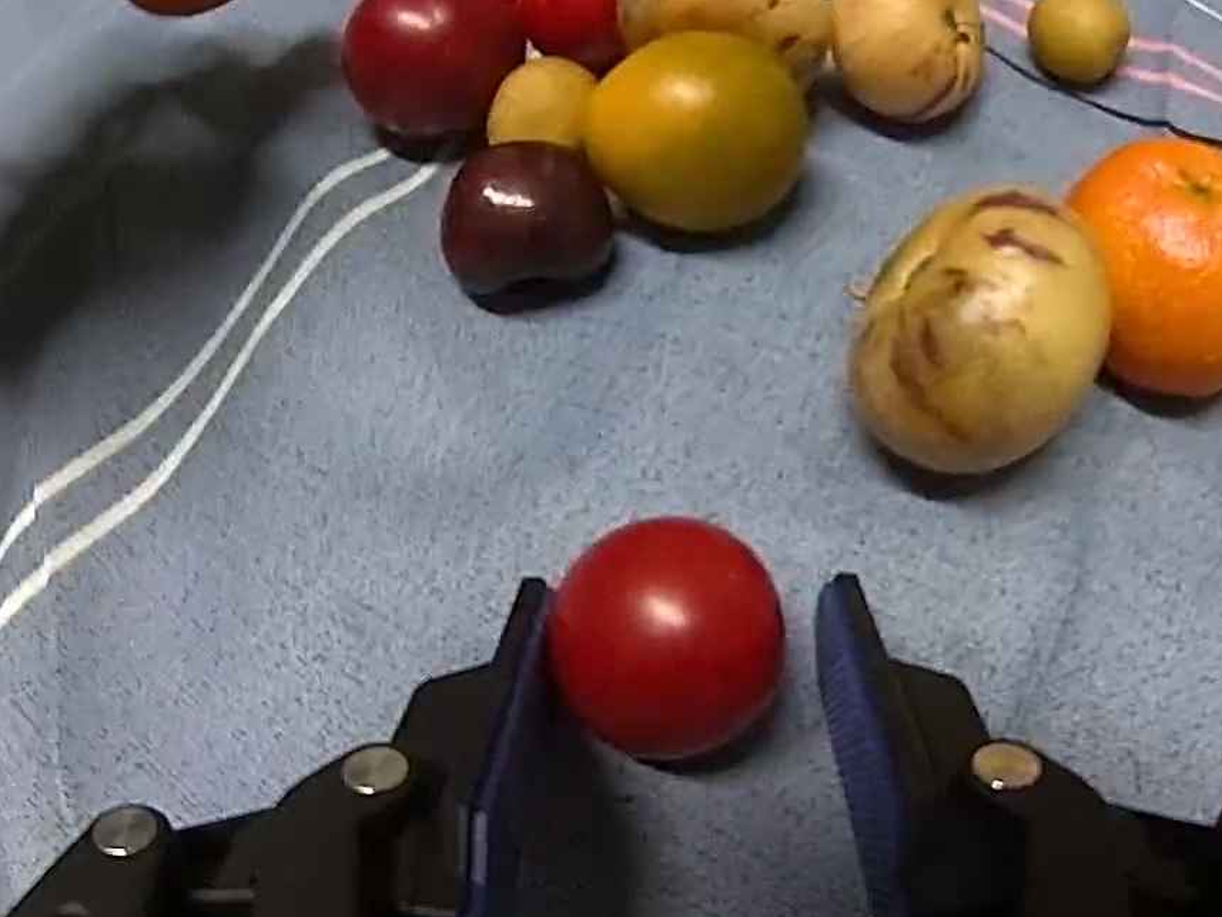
In this image, the depth of the red tomato is roughly 9.8 cm.
For the red tomato, the width is 3.0 cm.
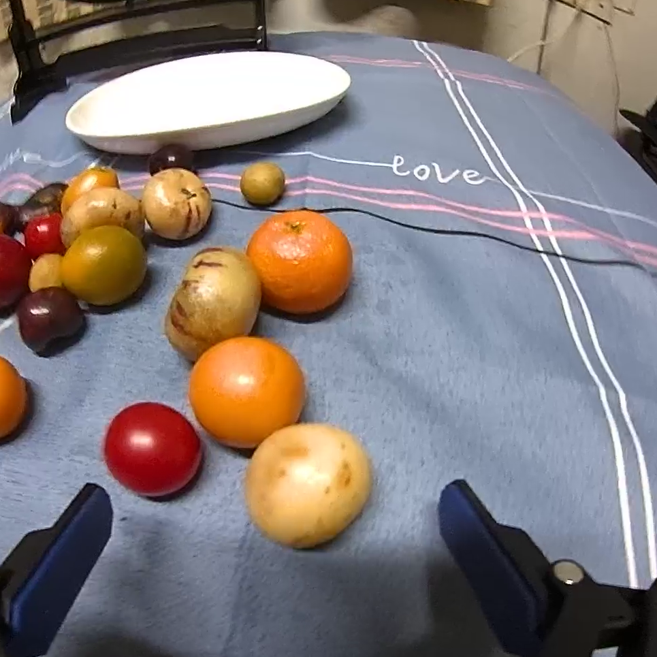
In this image, the depth of the orange is roughly 12.8 cm.
For the pale round fruit, the width is 3.7 cm.
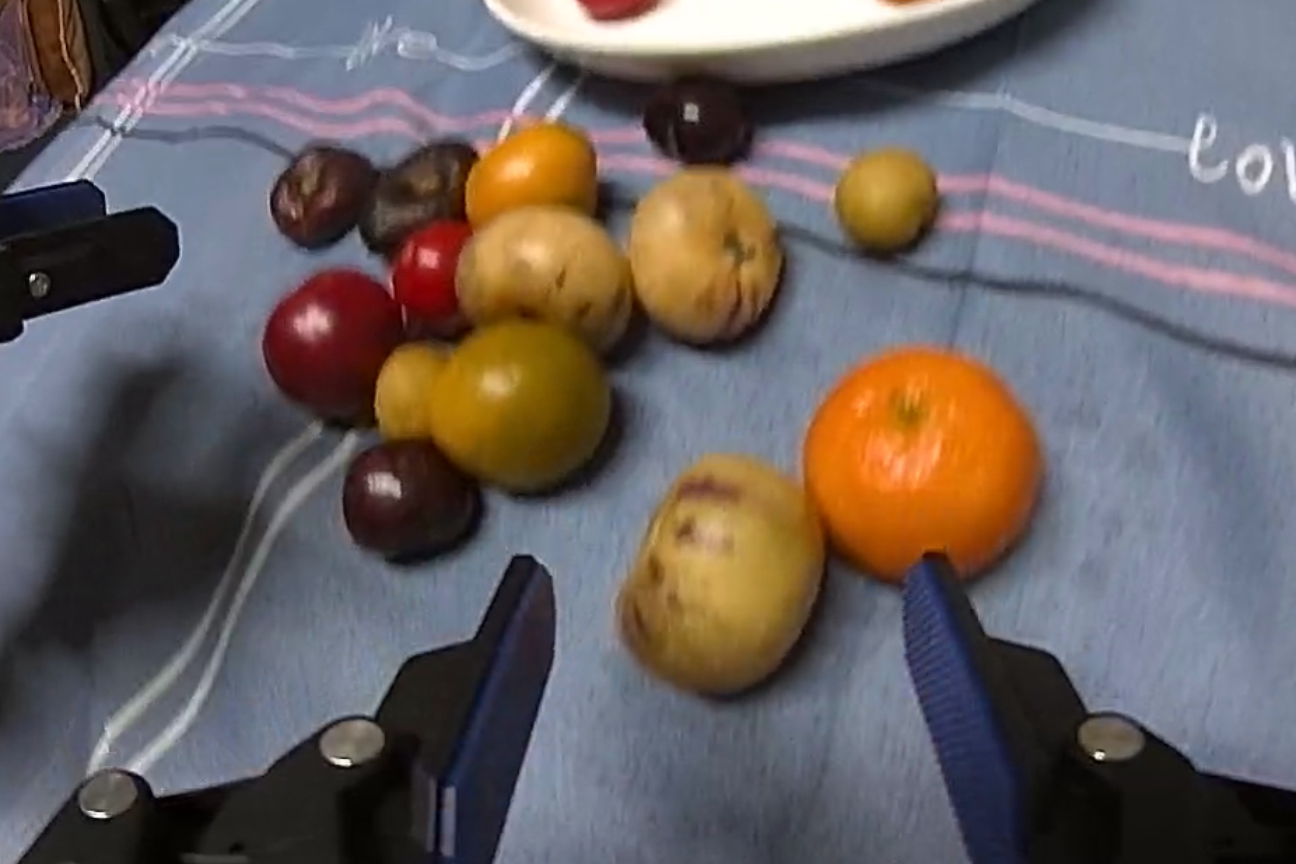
In this image, the depth of the pale speckled fruit is roughly 13.9 cm.
For the pale speckled fruit, the width is 3.3 cm.
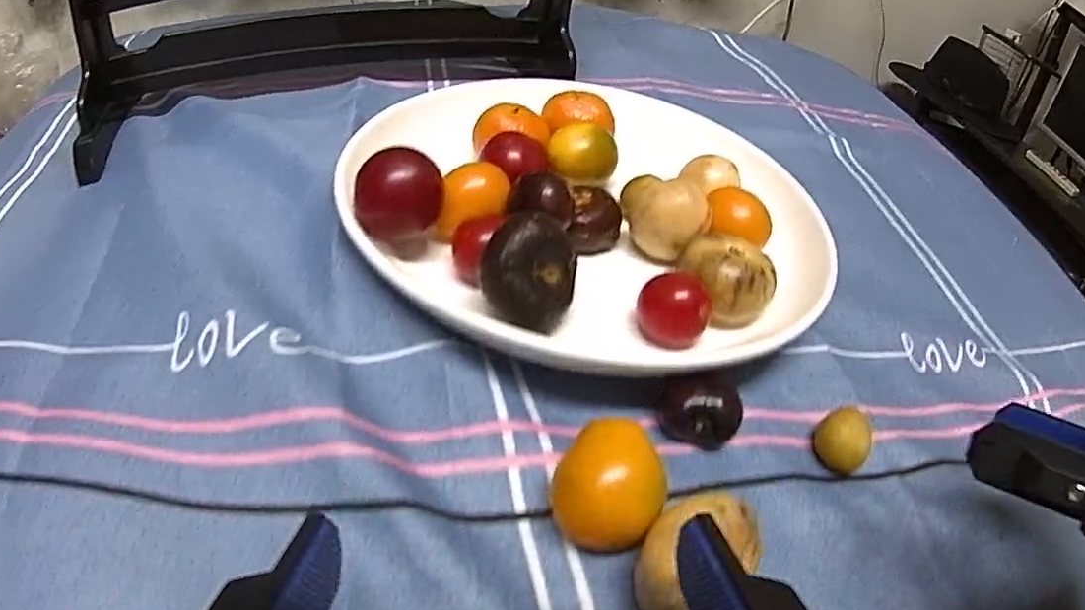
In this image, the depth of the plate is roughly 23.2 cm.
For the persimmon, the width is 3.6 cm.
